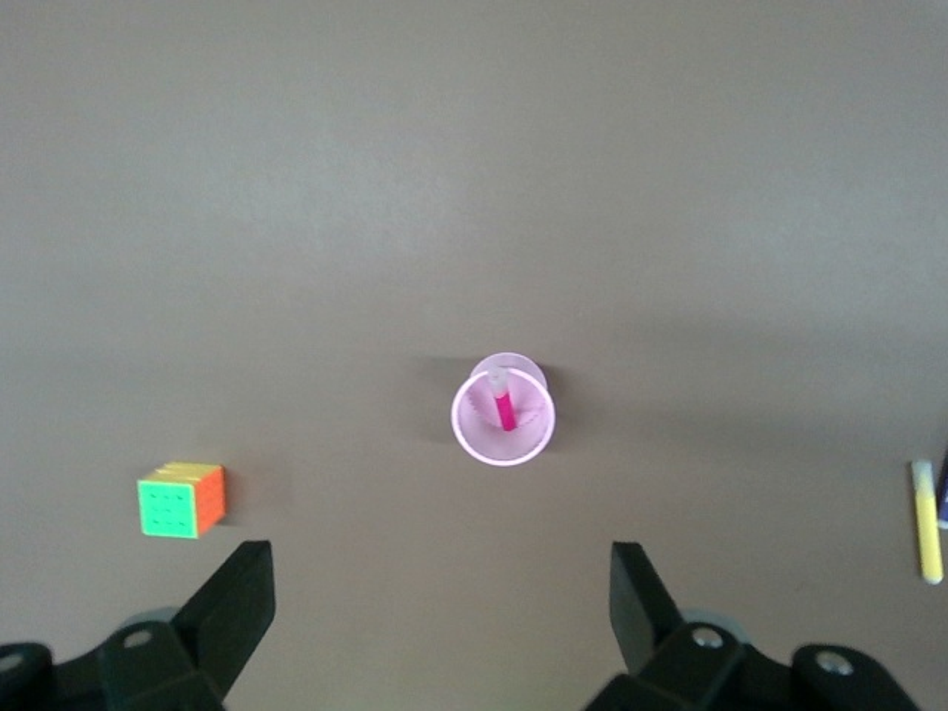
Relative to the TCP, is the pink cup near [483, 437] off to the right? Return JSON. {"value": true}
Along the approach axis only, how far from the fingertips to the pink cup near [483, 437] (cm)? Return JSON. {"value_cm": 39.1}
